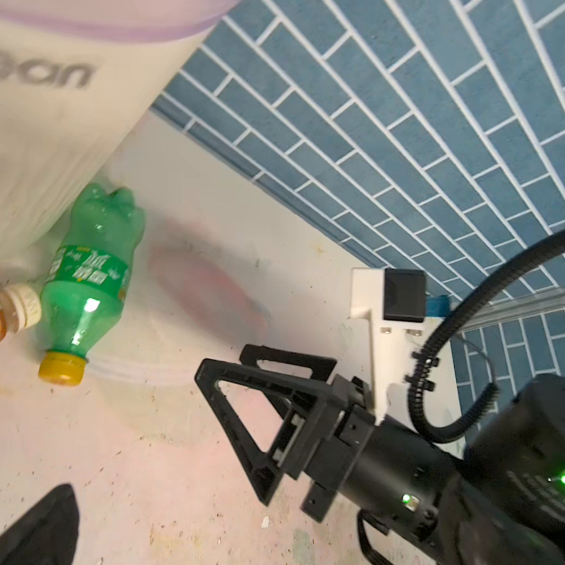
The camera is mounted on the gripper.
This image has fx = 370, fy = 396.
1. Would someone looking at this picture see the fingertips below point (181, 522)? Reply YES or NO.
NO.
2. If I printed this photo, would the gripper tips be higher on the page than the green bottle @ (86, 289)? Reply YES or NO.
NO.
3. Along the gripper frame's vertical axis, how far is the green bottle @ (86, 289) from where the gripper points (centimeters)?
4.2cm down.
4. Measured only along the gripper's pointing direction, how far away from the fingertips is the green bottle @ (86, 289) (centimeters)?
About 19.1cm.
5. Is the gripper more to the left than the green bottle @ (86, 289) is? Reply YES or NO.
NO.
